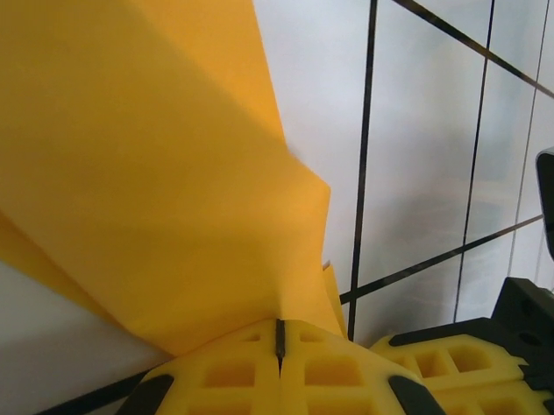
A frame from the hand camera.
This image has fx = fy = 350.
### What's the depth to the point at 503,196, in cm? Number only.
22.3

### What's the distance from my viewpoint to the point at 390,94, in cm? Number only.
11.9

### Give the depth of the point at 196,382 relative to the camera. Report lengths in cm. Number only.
6.3

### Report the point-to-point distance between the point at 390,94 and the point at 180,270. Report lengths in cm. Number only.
9.2

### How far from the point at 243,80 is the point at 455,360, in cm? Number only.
11.1

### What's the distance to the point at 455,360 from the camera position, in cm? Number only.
11.5

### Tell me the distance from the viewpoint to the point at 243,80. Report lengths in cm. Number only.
7.4

